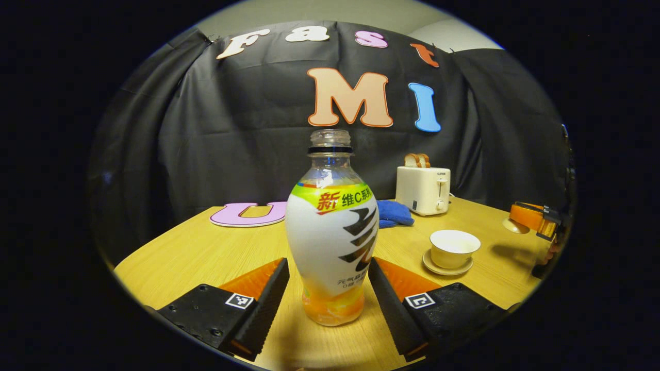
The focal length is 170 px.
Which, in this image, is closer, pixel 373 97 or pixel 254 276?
pixel 254 276

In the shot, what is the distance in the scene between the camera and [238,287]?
8.1 cm

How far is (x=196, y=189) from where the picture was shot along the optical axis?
56.3 cm

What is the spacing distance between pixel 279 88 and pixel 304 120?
21.2cm

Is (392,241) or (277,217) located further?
(277,217)

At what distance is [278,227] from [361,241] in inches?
15.19

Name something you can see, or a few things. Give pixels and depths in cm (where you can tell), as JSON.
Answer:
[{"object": "pale wooden table", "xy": [206, 252], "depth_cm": 24.7}, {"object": "cup", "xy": [454, 247], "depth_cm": 18.5}, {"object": "uncapped plastic water bottle", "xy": [332, 232]}]

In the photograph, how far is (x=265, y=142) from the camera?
0.62 metres

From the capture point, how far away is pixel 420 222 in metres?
0.44

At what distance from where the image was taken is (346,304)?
11.3 cm

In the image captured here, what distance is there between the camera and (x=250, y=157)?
631 mm

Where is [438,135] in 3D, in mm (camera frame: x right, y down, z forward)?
(550, -311, 687)

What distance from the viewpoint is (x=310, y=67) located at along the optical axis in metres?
0.54

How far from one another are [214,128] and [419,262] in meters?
0.89

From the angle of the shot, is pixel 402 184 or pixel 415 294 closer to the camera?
pixel 415 294

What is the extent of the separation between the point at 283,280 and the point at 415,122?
838mm

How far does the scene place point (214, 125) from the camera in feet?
1.84

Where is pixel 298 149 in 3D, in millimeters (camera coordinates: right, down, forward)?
(-135, -180, 646)
